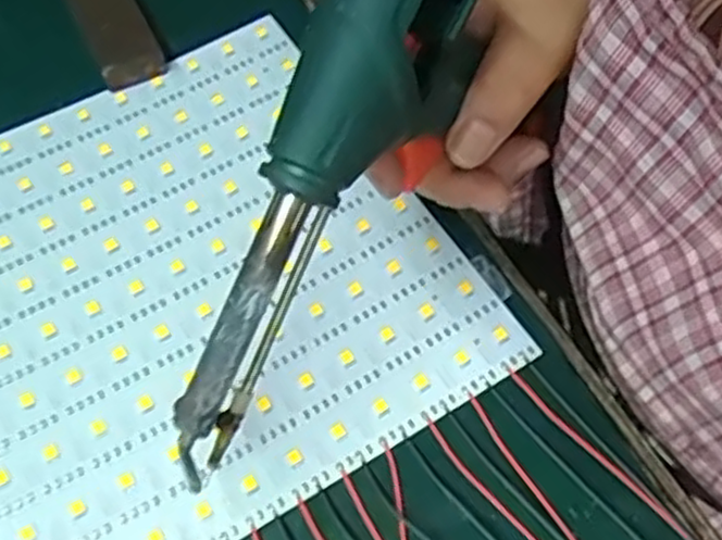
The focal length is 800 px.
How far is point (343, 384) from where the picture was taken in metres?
0.314

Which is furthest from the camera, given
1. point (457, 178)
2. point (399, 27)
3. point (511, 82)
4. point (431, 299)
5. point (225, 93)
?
point (225, 93)

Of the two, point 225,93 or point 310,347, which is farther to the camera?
point 225,93

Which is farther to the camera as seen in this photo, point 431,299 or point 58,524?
point 431,299

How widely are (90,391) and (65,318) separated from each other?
0.034m

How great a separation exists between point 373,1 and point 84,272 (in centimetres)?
17.1

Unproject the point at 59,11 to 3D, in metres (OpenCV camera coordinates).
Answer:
(-0.242, -0.208, 0.629)

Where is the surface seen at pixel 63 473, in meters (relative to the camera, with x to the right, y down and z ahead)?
(-0.110, 0.075, 0.286)

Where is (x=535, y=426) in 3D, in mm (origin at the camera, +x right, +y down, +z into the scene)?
(67, 61, 316)

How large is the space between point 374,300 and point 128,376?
0.104 meters

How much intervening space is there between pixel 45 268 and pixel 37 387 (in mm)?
53

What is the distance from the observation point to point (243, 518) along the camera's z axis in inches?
11.28

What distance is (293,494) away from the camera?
29.2cm

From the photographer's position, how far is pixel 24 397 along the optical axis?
29.7 cm

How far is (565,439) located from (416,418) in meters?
0.058

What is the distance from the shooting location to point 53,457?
288mm

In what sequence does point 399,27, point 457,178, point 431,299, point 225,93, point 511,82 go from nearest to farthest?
point 399,27 → point 511,82 → point 457,178 → point 431,299 → point 225,93

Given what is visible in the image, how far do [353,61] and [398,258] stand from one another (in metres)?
0.123

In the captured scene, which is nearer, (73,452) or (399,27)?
(399,27)

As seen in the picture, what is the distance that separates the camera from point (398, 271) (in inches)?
13.40

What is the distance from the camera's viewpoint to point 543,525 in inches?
11.63

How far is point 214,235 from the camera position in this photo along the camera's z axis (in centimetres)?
34.4

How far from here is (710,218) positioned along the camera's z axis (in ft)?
0.857
